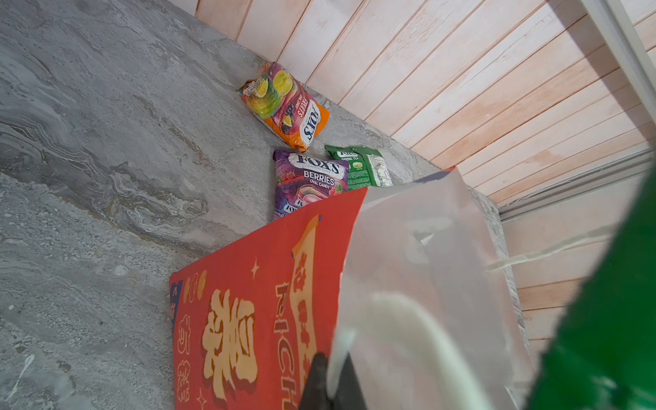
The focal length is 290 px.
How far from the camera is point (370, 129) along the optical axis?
24.48 inches

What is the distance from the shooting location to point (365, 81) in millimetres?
542

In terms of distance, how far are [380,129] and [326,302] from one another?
591mm

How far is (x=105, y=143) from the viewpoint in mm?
325

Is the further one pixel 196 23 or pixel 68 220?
pixel 196 23

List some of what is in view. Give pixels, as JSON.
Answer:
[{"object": "white cord handle", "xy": [412, 328]}]

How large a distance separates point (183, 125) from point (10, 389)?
287 millimetres

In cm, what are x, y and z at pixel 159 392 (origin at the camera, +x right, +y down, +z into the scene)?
(-16.2, 16.7, 27.9)

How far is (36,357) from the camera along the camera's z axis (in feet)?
0.797

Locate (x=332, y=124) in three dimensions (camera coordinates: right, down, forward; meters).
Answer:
(0.009, -0.145, 0.556)

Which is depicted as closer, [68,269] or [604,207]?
[68,269]

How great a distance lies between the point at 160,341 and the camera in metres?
0.292

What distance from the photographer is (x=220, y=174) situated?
0.390 m

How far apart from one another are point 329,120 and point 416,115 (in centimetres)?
19.0

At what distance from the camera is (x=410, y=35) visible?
46.9 cm

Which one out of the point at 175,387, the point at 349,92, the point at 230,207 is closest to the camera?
the point at 175,387

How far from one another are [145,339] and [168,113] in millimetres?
256

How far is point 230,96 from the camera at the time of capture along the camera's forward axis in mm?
443
